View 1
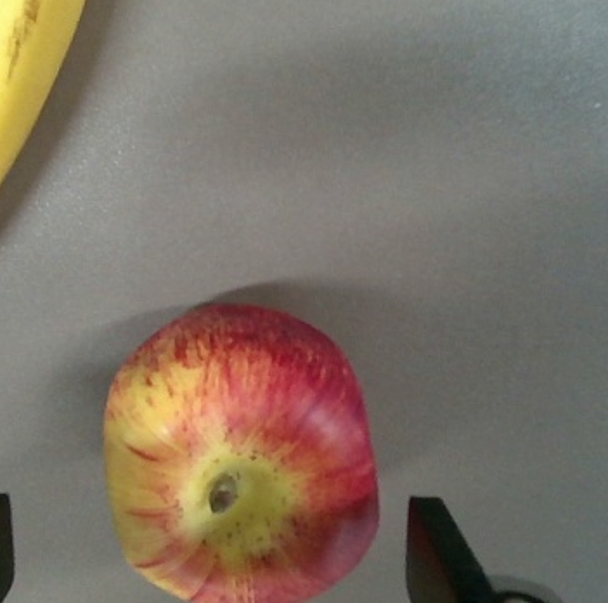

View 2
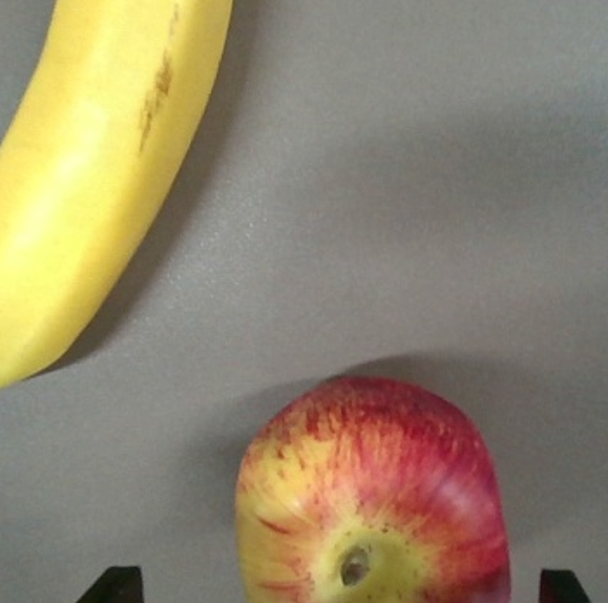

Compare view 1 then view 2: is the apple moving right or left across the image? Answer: right
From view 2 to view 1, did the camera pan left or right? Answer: right
